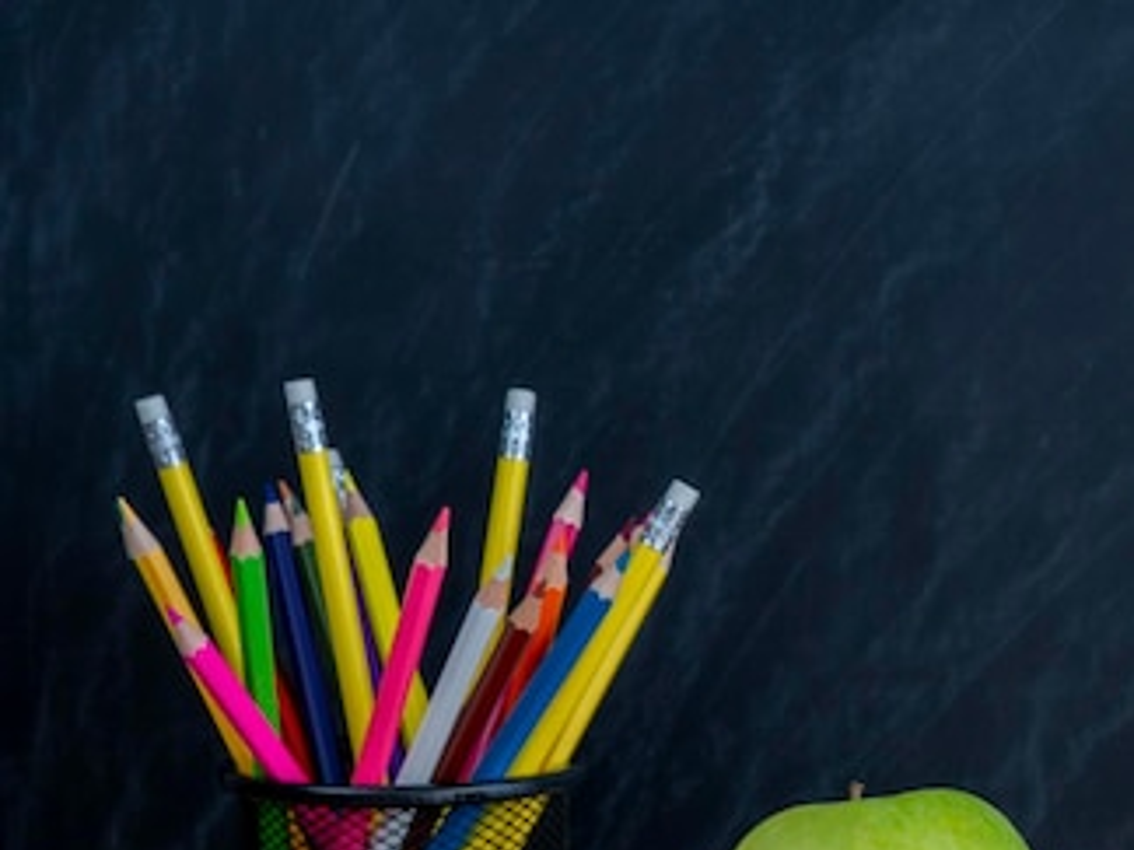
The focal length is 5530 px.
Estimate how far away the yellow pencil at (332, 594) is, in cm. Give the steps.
Edge pixels: (299, 378), (365, 736)
Physical span parallel to the image plane ≈ 8.9 cm
Span in pixels = √((365 - 299)² + (736 - 378)²) = 364 px
Distance from the camera = focal length × physical span / span in pixels = 5530 × 8.9 / 364 = 135.2 cm
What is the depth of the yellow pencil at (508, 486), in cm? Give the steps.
Edge pixels: (524, 387), (495, 580)
Physical span parallel to the image plane ≈ 4.8 cm
Span in pixels = √((524 - 495)² + (580 - 387)²) = 195 px
Distance from the camera = focal length × physical span / span in pixels = 5530 × 4.8 / 195 = 136.1 cm
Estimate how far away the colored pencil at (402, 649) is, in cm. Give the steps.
Edge pixels: (447, 508), (367, 786)
Physical span parallel to the image plane ≈ 7.0 cm
Span in pixels = √((447 - 367)² + (786 - 508)²) = 289 px
Distance from the camera = focal length × physical span / span in pixels = 5530 × 7.0 / 289 = 133.9 cm
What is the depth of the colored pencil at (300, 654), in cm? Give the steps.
Edge pixels: (272, 485), (330, 784)
Physical span parallel to the image plane ≈ 7.5 cm
Span in pixels = √((330 - 272)² + (784 - 485)²) = 305 px
Distance from the camera = focal length × physical span / span in pixels = 5530 × 7.5 / 305 = 136.0 cm
